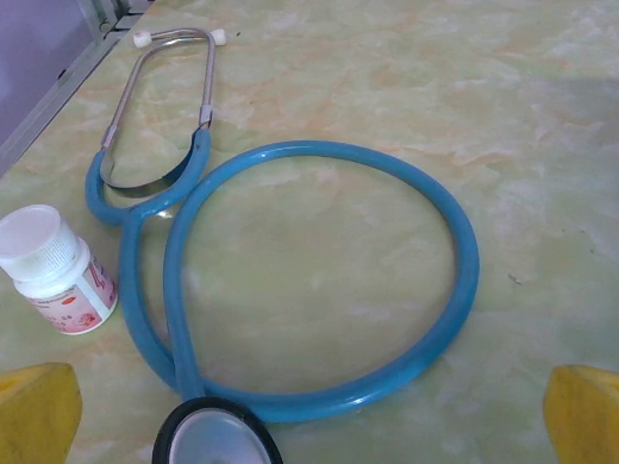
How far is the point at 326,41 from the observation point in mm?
329

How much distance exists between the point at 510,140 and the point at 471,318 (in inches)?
4.42

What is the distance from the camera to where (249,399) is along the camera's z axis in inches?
6.44

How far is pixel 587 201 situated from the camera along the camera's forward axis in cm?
21.6

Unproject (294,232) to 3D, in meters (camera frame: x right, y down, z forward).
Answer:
(-0.007, 0.000, 0.218)

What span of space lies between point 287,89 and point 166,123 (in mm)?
78

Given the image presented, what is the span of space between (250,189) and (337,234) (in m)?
0.054

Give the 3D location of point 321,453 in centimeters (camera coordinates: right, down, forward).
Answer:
(0.4, 7.3, 15.7)

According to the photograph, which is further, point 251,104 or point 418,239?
point 251,104

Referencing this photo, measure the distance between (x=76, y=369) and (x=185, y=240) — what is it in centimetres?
6.8

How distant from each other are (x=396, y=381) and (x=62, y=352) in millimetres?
132

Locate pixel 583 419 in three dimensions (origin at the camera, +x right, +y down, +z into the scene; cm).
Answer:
(5.0, 3.4, 8.7)

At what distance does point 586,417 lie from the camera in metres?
0.086

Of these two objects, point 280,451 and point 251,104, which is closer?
point 280,451

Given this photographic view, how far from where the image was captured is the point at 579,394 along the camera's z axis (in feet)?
0.289

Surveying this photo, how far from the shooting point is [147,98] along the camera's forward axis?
0.983 ft

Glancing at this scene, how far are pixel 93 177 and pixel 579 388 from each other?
23.2 centimetres

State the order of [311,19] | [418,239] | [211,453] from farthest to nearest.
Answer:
[311,19]
[418,239]
[211,453]

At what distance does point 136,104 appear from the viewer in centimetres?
29.7

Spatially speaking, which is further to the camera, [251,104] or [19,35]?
[19,35]

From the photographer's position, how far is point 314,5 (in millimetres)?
367

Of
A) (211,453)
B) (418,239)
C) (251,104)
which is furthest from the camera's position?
(251,104)

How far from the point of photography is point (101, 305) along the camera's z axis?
0.619ft
